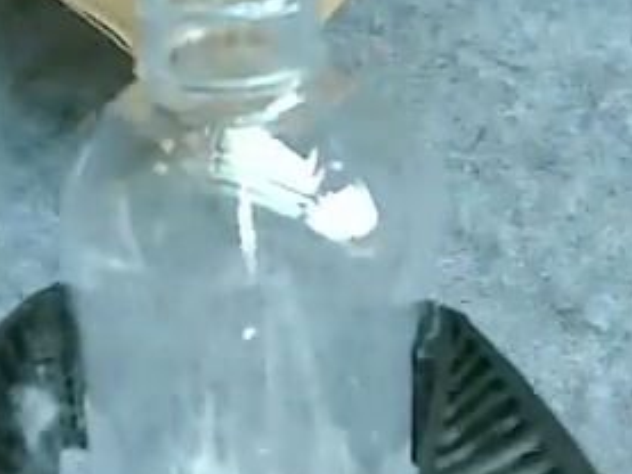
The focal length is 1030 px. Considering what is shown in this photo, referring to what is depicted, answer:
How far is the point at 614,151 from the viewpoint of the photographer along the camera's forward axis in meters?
0.259

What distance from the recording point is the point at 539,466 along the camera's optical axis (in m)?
0.101

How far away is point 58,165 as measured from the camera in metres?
0.239

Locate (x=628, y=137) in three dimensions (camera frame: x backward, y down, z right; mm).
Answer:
(-259, -25, 78)

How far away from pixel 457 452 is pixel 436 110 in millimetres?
157

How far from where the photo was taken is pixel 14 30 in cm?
23.5

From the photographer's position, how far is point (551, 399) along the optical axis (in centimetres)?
26.2

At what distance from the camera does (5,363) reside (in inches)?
4.42

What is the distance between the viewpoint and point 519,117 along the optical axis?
255mm

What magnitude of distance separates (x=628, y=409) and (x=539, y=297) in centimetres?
3.6

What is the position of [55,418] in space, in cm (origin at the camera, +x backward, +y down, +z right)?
(-10.9, 1.9, -2.7)

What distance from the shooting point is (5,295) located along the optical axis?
24.0 centimetres

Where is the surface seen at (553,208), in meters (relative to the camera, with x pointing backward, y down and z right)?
(-0.258, -0.007, 0.059)

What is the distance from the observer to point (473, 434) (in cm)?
10.7
